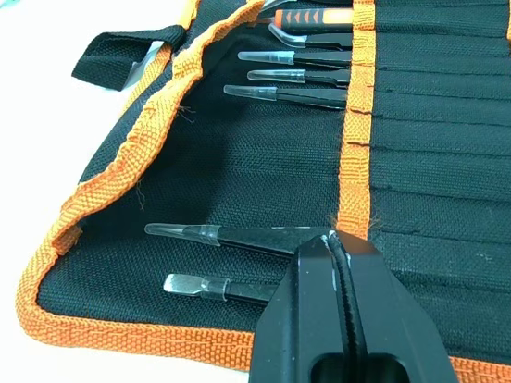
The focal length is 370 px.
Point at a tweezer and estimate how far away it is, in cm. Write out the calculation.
Location: (336, 41)
Opposite edges: (272, 34), (352, 44)
Size in the image = sqrt((352 - 272)**2 + (44 - 34)**2) = 81 px
True size ~ 3.7 cm
Distance = focal length * true size / size in the image = 370 * 3.7 / 81 = 16.9 cm
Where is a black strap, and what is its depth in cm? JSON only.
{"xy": [107, 59], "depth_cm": 16.4}
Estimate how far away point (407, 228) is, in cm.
10.6
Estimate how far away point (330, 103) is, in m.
0.14
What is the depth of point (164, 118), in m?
0.11
